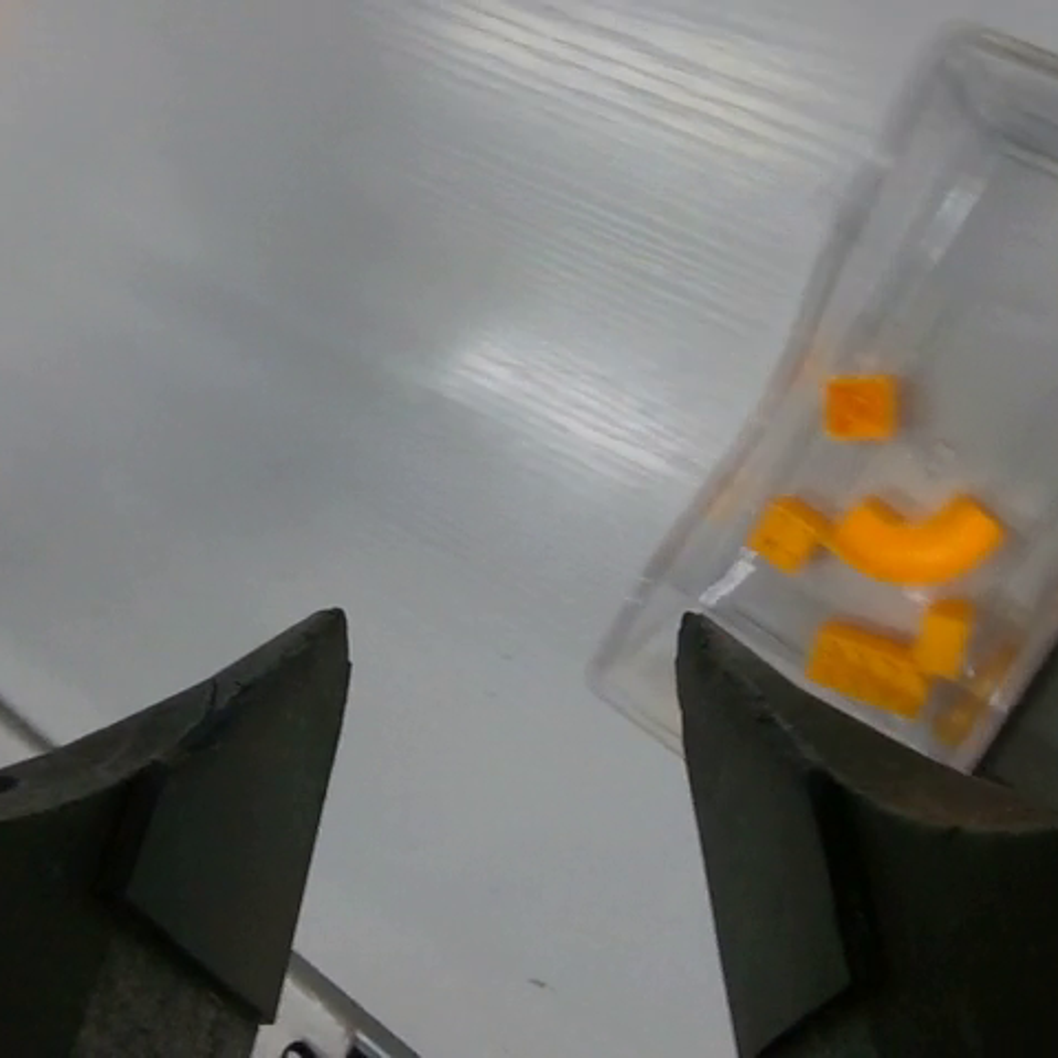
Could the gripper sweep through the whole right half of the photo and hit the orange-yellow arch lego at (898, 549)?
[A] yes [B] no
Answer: A
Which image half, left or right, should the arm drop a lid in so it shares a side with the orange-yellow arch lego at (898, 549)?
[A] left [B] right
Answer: B
